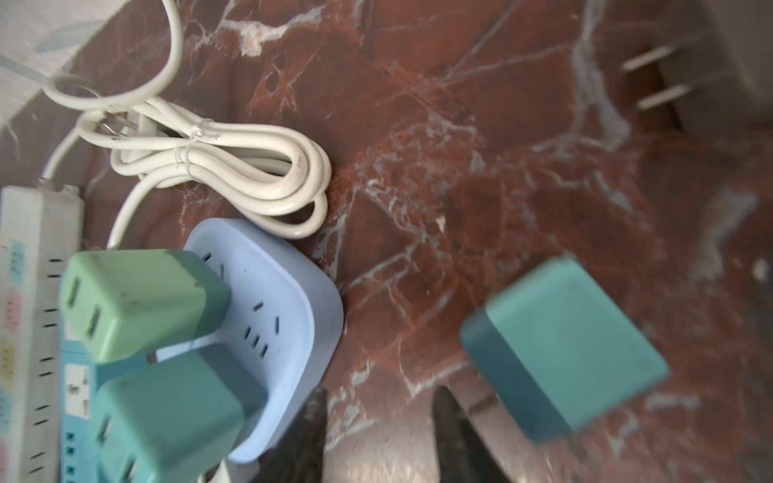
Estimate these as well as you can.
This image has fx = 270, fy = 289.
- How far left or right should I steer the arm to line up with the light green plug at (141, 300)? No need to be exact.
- 9 centimeters left
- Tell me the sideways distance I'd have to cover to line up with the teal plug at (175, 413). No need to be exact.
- 7 centimeters left
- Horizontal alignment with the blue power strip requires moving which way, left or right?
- left
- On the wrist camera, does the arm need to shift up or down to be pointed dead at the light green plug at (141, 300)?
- up
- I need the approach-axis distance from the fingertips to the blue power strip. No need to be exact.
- roughly 7 centimeters
